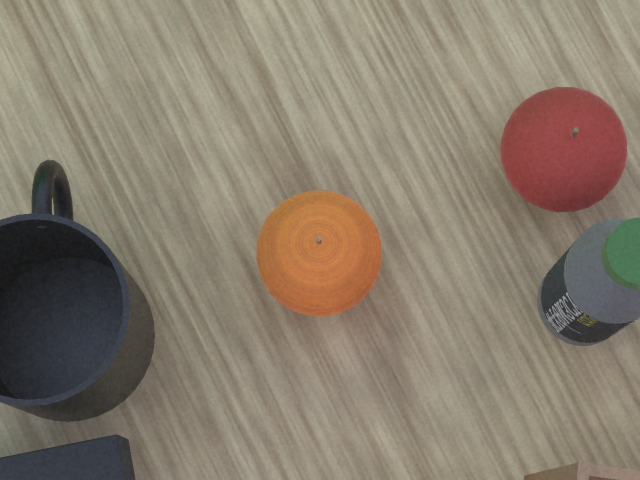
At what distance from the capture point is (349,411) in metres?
0.790

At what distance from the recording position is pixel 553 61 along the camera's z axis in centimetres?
82.6

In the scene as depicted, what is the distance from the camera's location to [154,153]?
81.7 cm

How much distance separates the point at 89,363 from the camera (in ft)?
2.595

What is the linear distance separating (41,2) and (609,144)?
325 mm

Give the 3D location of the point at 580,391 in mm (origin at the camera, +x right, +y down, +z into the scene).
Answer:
(139, 81, 792)

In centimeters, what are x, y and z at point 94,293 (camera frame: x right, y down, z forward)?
(-12.2, 2.9, 79.8)

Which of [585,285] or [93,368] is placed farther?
[93,368]

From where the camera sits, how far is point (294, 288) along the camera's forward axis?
2.463 ft

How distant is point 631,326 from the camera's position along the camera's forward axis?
0.798m

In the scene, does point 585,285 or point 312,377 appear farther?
point 312,377

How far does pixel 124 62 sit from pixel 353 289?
19.1 centimetres

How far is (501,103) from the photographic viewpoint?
82.2cm

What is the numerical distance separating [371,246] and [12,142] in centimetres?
21.4

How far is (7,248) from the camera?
74.2 cm

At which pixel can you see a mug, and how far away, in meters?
(66, 312), 0.796 meters

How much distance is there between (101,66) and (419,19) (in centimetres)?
18.0

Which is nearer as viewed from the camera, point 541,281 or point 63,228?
point 63,228
